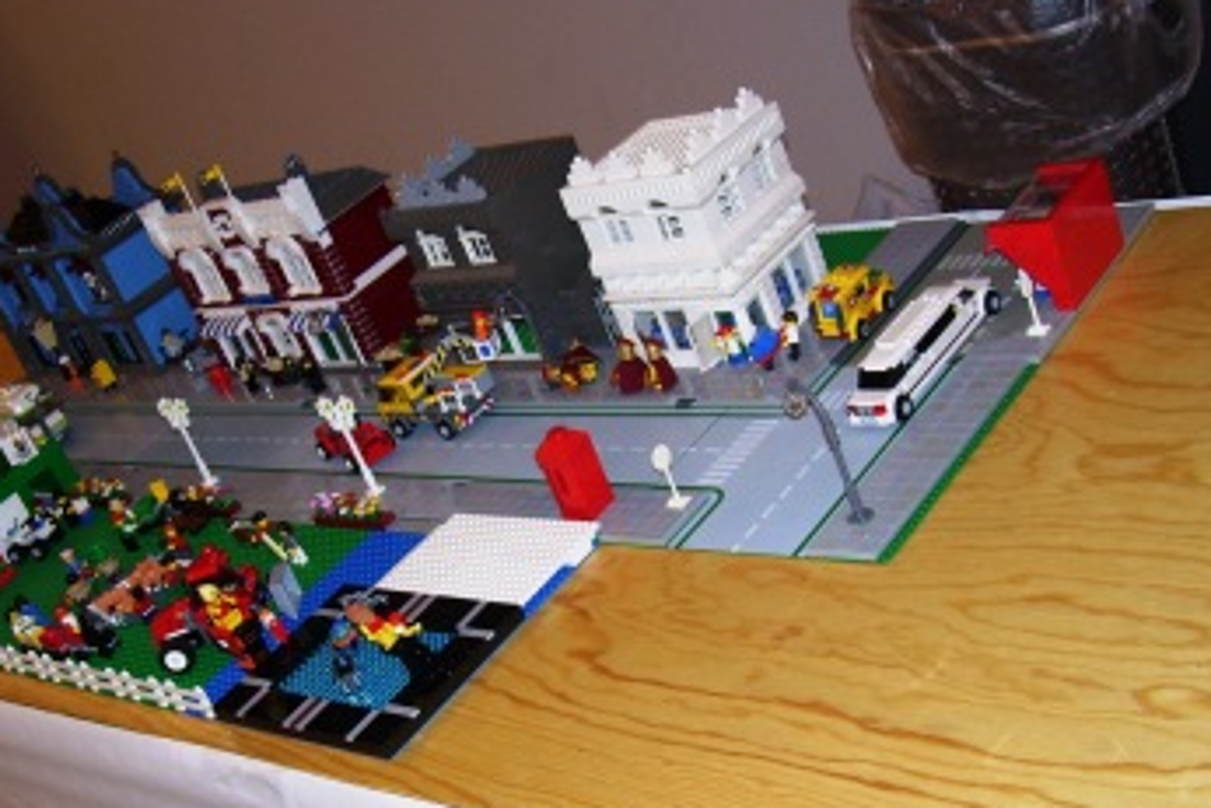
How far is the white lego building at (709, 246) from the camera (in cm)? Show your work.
Edges: (658, 118), (749, 344)
Real size: about 22.3 cm
Size in the image = sqrt((749 - 658)^2 + (344 - 118)^2) = 244 px
Focal length: about 1630 px
Distance = focal length * real size / size in the image = 1630 * 22.3 / 244 = 149.0 cm
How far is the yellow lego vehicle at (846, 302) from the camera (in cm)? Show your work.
Edges: (808, 302), (893, 302)
Real size: about 7.4 cm
Size in the image = 893 - 808 = 85 px
Distance = focal length * real size / size in the image = 1630 * 7.4 / 85 = 141.9 cm
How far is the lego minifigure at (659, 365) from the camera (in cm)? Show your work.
Edges: (654, 339), (664, 393)
Real size: about 5.0 cm
Size in the image = sqrt((664 - 654)^2 + (393 - 339)^2) = 55 px
Distance = focal length * real size / size in the image = 1630 * 5.0 / 55 = 148.2 cm
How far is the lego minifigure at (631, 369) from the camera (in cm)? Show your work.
Edges: (627, 338), (627, 395)
Real size: about 5.3 cm
Size in the image = 395 - 338 = 57 px
Distance = focal length * real size / size in the image = 1630 * 5.3 / 57 = 151.6 cm
